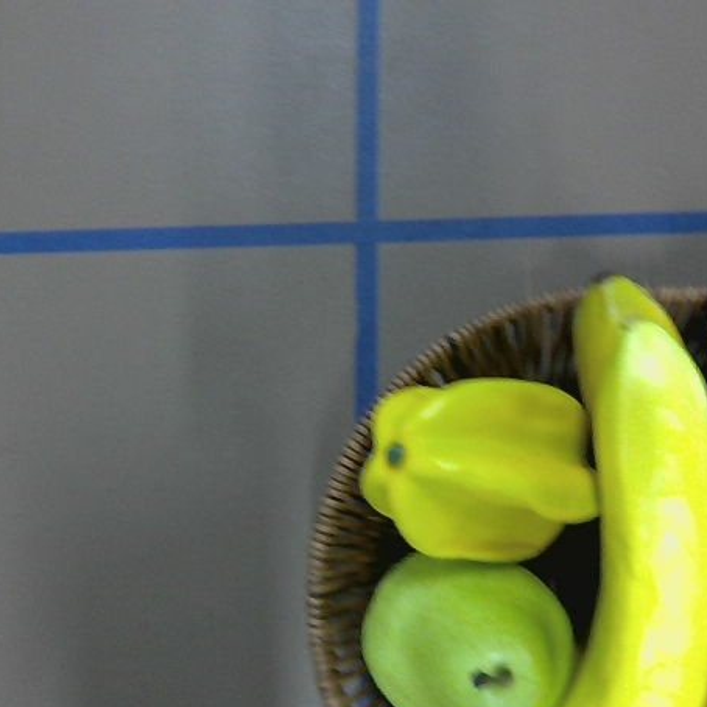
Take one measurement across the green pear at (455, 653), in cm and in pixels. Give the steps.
Actual size ≈ 7.5 cm
Edge pixels: (363, 643), (573, 666)
Size in pixels = √((573 − 363)² + (666 − 643)²) = 211 px
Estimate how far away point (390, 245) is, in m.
0.33
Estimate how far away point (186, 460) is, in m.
0.32
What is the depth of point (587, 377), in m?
0.25
